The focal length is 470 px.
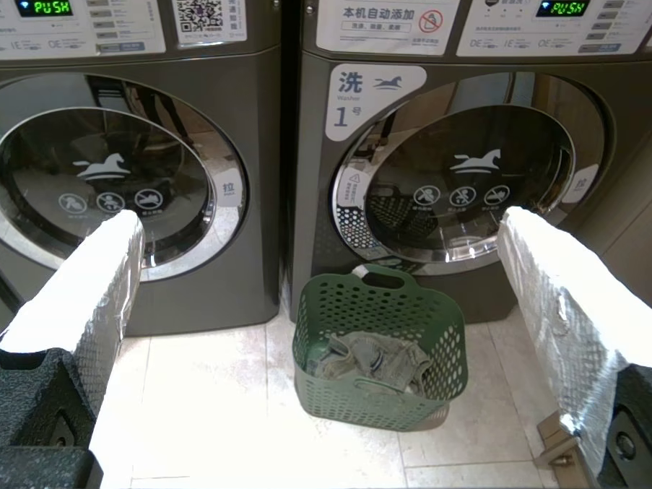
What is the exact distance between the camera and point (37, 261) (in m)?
0.991

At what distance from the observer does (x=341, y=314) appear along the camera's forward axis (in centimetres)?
125.1

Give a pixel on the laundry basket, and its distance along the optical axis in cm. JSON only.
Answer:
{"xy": [379, 304], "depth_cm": 121.3}

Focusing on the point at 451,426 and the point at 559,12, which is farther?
the point at 451,426

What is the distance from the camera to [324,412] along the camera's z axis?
3.935 ft

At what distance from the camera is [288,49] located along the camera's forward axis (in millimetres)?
783

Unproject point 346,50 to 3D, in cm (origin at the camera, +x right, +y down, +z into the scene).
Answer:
(2.8, -29.4, 71.4)

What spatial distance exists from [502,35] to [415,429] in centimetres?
94.3

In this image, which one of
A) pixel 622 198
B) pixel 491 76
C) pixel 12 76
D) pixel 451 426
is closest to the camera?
pixel 12 76

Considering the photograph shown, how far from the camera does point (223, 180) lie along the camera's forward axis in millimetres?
913

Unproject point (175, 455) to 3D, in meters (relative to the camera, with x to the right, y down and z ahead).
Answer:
(-0.376, 0.525, 1.146)

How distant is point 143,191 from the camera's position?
0.909 metres

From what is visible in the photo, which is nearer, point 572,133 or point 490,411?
point 572,133

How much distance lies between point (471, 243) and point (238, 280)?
0.569m

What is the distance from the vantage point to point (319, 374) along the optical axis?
50.59 inches

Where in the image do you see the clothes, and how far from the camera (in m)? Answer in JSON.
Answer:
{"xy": [368, 359], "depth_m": 1.251}

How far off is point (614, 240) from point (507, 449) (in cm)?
57.7

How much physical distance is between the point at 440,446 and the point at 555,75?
2.951ft

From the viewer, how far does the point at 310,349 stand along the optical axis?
1297mm
